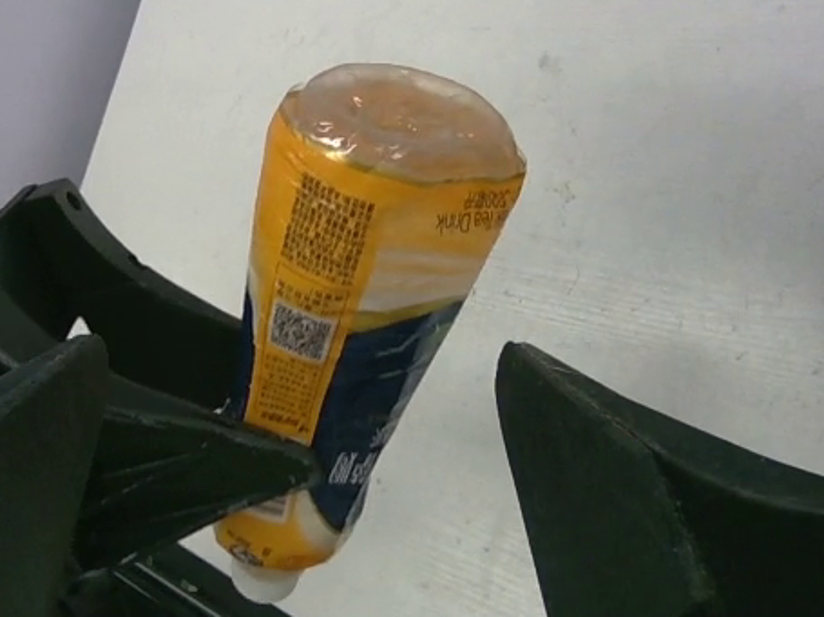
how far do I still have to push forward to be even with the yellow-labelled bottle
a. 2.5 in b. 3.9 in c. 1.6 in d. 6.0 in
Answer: c
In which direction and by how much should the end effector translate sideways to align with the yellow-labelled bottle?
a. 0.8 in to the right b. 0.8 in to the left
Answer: a
